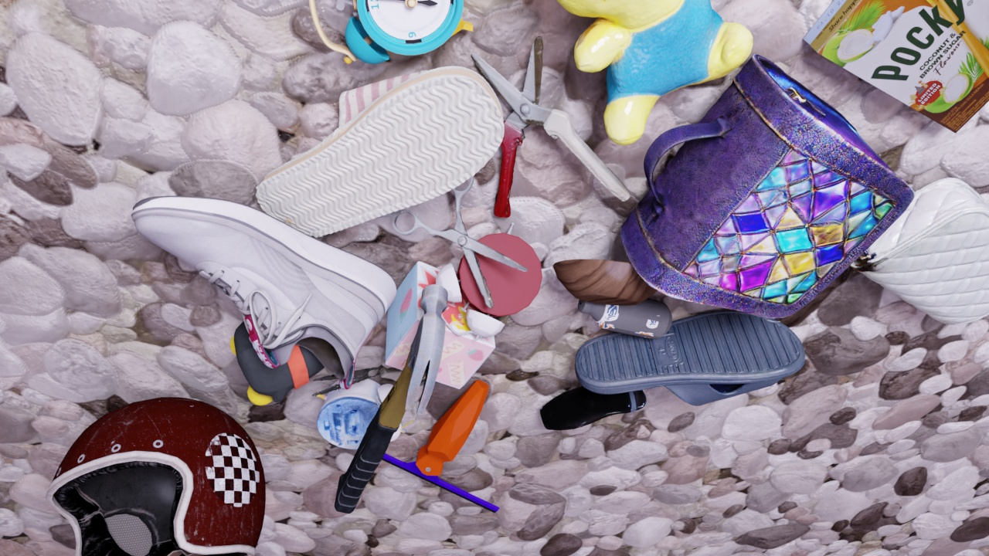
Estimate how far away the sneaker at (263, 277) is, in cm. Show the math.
Opposite edges: (131, 210), (376, 325)
Actual size parallel to the image plane ≈ 26.1 cm
Size in the image = √((376 - 131)² + (325 - 210)²) = 271 px
Focal length ≈ 710 px
Depth = focal length × actual size / size in the image = 710 × 26.1 / 271 = 68.4 cm
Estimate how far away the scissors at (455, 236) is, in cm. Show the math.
Opposite edges: (402, 209), (515, 312)
Actual size parallel to the image plane ≈ 15.0 cm
Size in the image = √((515 - 402)² + (312 - 209)²) = 153 px
Depth = focal length × actual size / size in the image = 710 × 15.0 / 153 = 69.6 cm
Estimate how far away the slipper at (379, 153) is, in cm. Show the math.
Opposite edges: (281, 221), (487, 82)
Actual size parallel to the image plane ≈ 22.9 cm
Size in the image = √((487 - 281)² + (221 - 82)²) = 249 px
Depth = focal length × actual size / size in the image = 710 × 22.9 / 249 = 65.3 cm
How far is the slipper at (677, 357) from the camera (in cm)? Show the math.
Opposite edges: (581, 385), (799, 338)
Actual size parallel to the image plane ≈ 27.0 cm
Size in the image = √((799 - 581)² + (385 - 338)²) = 223 px
Depth = focal length × actual size / size in the image = 710 × 27.0 / 223 = 86.0 cm
